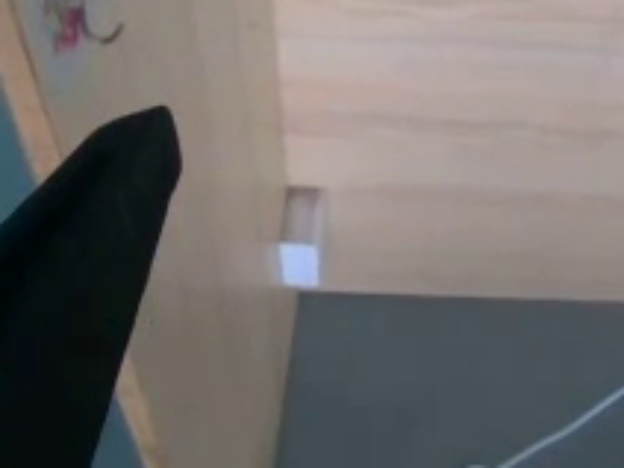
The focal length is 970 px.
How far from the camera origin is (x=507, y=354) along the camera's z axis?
1229 millimetres

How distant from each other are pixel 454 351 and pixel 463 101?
14.39 inches

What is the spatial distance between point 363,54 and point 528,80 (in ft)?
0.56

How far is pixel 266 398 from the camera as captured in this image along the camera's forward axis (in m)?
1.04

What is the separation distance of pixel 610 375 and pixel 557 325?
9.4 cm

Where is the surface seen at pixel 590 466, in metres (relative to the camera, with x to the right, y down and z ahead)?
(0.332, 0.277, 1.142)

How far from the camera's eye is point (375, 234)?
1.19 meters

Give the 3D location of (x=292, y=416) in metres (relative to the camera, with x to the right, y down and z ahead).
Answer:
(-0.015, 0.214, 1.193)

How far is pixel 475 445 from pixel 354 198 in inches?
12.87

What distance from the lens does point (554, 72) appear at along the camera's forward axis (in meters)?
0.97

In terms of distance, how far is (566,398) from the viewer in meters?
1.19

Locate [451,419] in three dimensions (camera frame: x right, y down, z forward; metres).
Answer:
(0.173, 0.223, 1.184)

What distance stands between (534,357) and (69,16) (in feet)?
3.22

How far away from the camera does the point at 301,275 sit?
43.76 inches

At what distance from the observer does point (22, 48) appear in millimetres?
310

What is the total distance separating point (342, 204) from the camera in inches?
45.46

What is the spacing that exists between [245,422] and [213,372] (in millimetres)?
175

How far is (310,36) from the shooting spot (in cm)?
95.3
